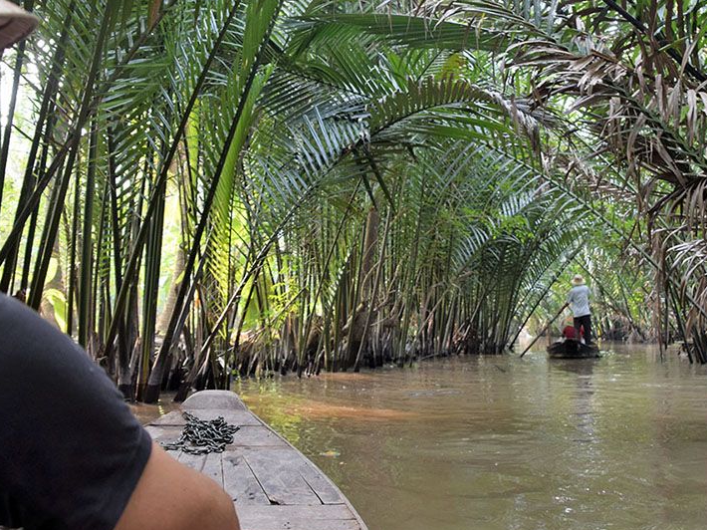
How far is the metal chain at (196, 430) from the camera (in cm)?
330.9
